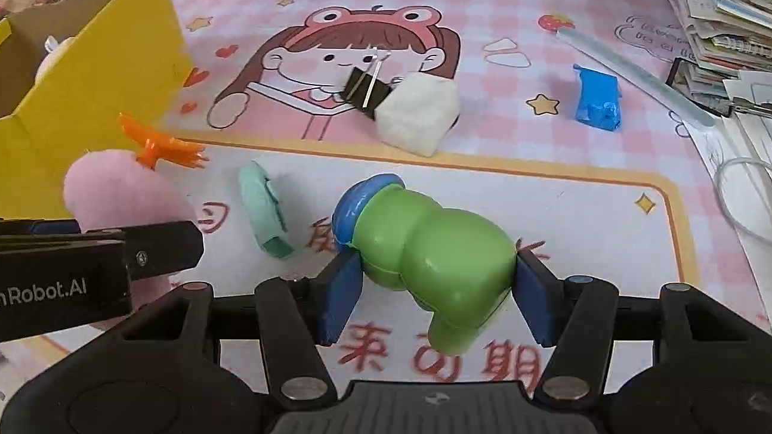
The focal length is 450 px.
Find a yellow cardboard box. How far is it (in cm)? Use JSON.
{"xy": [127, 59], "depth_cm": 28.3}
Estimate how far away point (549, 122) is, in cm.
32.9
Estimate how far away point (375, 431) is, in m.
0.05
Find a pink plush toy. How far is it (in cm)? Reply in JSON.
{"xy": [110, 189], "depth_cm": 14.2}
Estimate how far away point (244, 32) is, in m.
0.45
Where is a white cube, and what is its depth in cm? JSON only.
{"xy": [415, 116], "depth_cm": 29.5}
